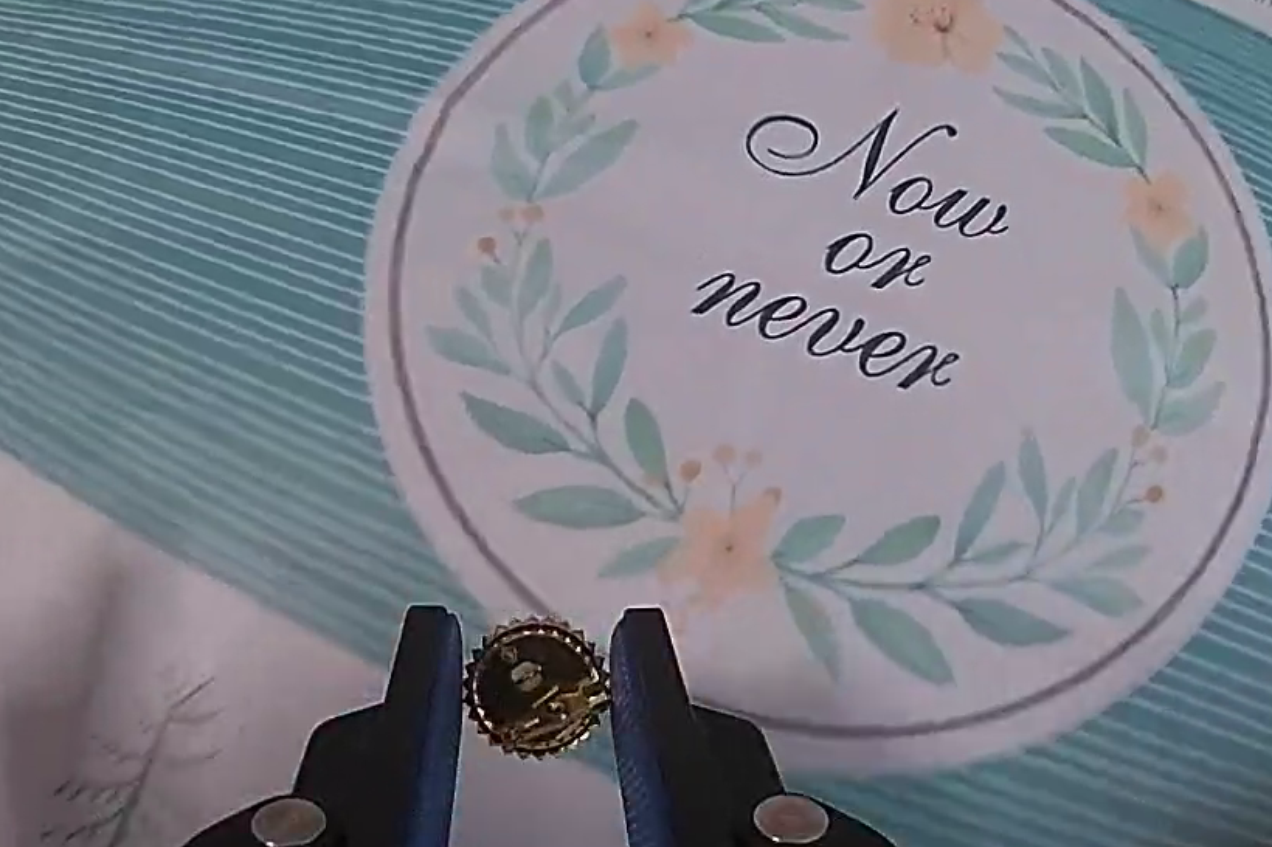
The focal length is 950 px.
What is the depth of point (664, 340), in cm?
18.0
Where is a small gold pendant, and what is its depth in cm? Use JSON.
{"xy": [534, 691], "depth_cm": 12.6}
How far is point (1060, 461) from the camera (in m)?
0.157
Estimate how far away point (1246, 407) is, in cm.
15.3
